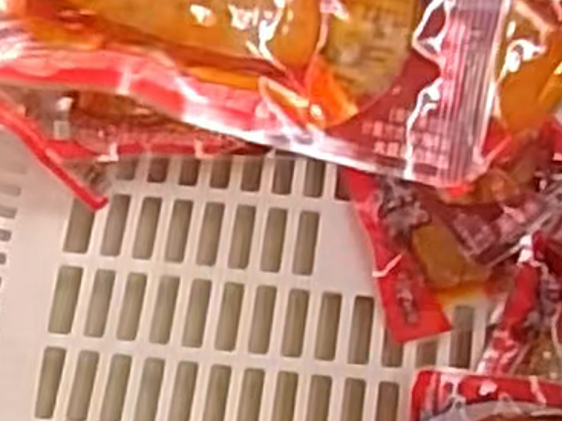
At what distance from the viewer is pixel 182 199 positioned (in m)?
0.442

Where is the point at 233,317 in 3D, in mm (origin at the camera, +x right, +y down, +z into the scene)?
(-19, 43, 420)

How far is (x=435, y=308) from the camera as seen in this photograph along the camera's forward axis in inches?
15.99

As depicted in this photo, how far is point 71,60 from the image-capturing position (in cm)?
21.6

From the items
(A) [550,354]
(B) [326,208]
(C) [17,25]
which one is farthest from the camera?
(B) [326,208]

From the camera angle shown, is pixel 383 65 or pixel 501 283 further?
pixel 501 283

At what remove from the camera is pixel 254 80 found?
0.727 feet

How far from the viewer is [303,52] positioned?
0.225m

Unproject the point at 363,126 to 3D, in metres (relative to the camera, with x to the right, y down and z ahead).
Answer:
(0.018, -0.018, 0.224)

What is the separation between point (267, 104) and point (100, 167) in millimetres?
216

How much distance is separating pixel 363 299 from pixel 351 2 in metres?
0.207

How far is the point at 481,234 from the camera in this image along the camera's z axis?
1.325ft

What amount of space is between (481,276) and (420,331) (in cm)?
3.2

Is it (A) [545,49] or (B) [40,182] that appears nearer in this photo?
(A) [545,49]

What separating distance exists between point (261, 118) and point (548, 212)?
0.706 ft

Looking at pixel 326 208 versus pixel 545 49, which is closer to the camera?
pixel 545 49

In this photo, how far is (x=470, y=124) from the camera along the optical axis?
22.8 cm

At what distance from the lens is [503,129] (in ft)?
0.760

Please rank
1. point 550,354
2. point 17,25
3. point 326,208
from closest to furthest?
point 17,25 → point 550,354 → point 326,208

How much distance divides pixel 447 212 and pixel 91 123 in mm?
146

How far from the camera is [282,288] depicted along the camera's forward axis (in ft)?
1.382

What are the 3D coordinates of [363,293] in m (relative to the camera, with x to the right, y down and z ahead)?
(0.033, 0.033, 0.417)
